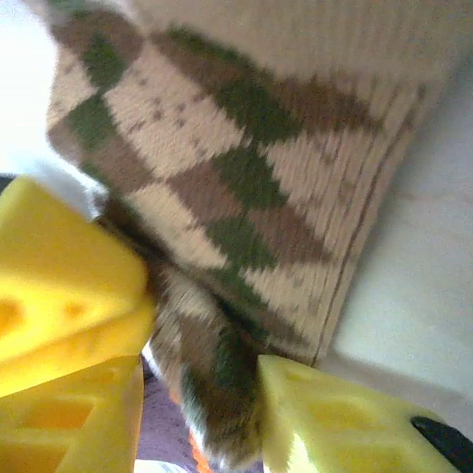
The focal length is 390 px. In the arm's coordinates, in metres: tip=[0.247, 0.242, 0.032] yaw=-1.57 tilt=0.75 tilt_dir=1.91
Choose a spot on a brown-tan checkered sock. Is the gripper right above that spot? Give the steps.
Brown-tan checkered sock: pixel (245, 167)
Where the gripper would land: (199, 374)
Error right in the picture ~ -0.004 m
Error up in the picture ~ 0.048 m
Picture right, in the arm's axes = (cos(yaw), sin(yaw)) = (cos(-1.57), sin(-1.57)) = (0.001, -1.000)
Picture up, in the arm's axes = (-sin(yaw), cos(yaw)) = (1.000, 0.001)
Move = error right * picture right + error up * picture up = -0.004 * (0.001, -1.000) + 0.048 * (1.000, 0.001) = (0.048, 0.004) m
Target = tip + move = (0.247, 0.242) + (0.048, 0.004) = (0.295, 0.246) m
Distance to move = sqrt(0.048**2 + 0.004**2) = 0.048 m
Lined up (within 0.02 m)? 0.048 >= 0.02, so no
